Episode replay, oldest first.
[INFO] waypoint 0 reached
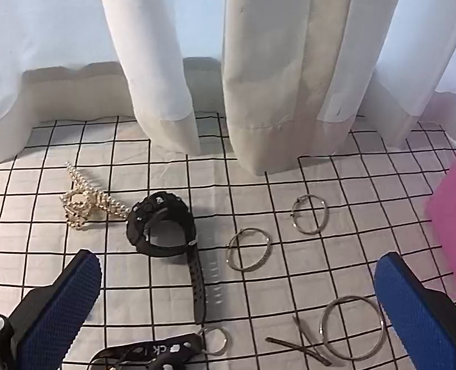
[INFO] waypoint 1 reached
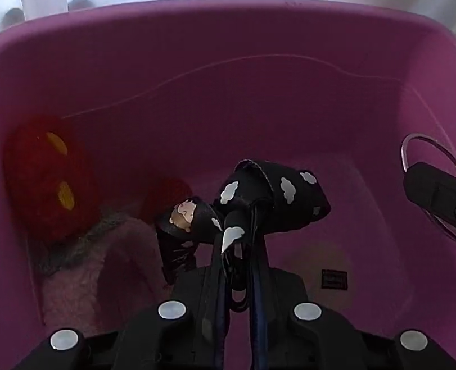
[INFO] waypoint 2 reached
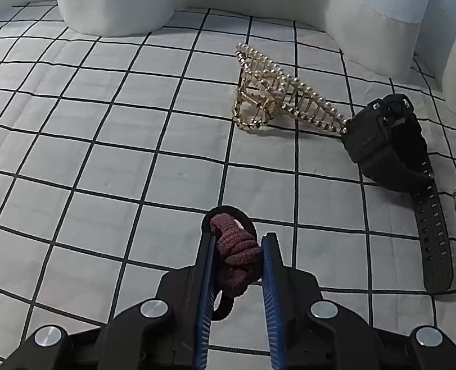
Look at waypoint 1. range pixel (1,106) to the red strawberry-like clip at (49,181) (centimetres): 4.6
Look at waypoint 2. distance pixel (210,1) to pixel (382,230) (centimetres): 29.1
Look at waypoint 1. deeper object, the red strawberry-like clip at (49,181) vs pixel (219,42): pixel (219,42)
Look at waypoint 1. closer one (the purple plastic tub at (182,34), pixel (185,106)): purple plastic tub at (182,34)
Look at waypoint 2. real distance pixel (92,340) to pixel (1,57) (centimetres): 33.1
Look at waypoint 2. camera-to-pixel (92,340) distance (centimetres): 7.2
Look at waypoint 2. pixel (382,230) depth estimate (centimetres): 21.4
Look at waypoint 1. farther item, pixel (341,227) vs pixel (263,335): pixel (341,227)
